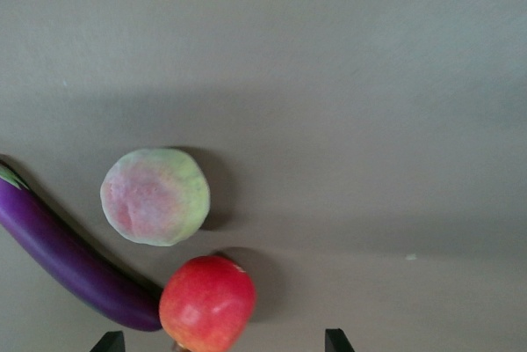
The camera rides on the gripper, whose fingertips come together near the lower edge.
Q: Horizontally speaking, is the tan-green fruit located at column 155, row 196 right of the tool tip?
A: No.
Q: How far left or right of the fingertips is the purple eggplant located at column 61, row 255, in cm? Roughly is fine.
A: 15 centimetres to the left, approximately.
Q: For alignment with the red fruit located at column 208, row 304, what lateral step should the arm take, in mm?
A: My estimate is 17 millimetres to the left.
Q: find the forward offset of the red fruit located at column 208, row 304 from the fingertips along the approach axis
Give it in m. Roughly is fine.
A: 0.09 metres forward.
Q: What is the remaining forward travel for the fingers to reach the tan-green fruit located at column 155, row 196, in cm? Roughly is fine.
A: Still 7 centimetres.
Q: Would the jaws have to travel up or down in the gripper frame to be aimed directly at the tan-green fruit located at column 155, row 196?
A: Move the gripper up.
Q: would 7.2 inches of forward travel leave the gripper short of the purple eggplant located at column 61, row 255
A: No.
